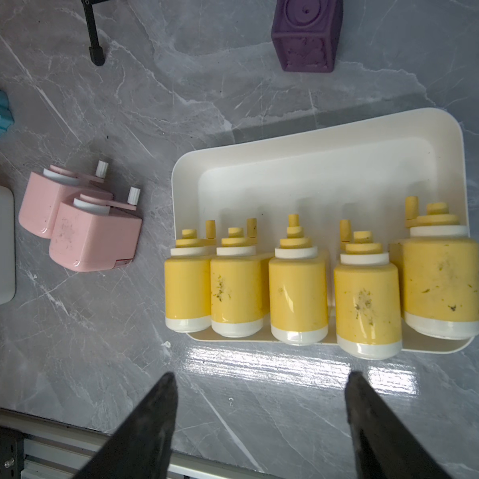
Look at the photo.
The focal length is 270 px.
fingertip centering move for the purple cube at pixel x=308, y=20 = right 3.9 cm, then up 13.9 cm
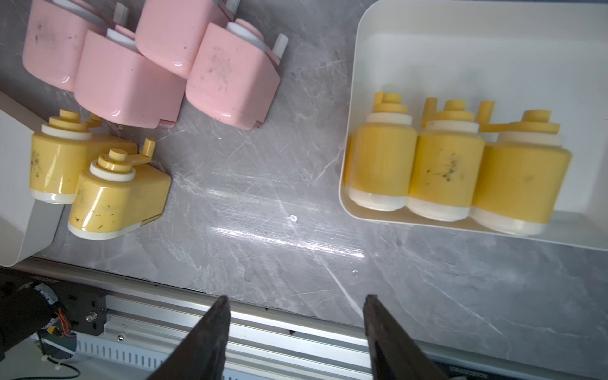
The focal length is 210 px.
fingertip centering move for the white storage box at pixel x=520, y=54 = right 21.8 cm, then up 10.2 cm
